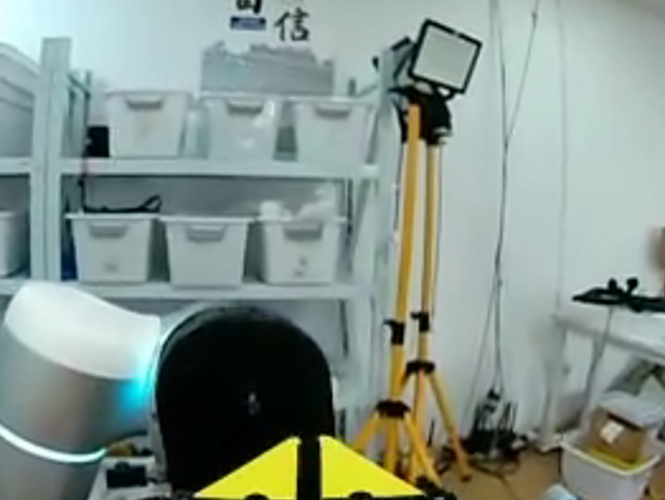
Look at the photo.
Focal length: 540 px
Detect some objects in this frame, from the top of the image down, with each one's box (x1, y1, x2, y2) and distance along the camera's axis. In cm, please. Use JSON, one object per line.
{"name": "white plastic storage bin", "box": [104, 91, 190, 157], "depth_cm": 168.2}
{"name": "white plastic storage bin", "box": [201, 96, 282, 160], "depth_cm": 179.1}
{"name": "white plastic storage bin", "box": [289, 99, 373, 165], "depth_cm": 183.2}
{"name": "white plastic storage bin", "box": [69, 213, 157, 284], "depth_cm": 165.9}
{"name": "white plastic storage bin", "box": [160, 216, 251, 287], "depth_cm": 170.3}
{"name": "white plastic storage bin", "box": [256, 216, 345, 284], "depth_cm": 178.6}
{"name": "cardboard box", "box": [579, 409, 647, 467], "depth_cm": 192.1}

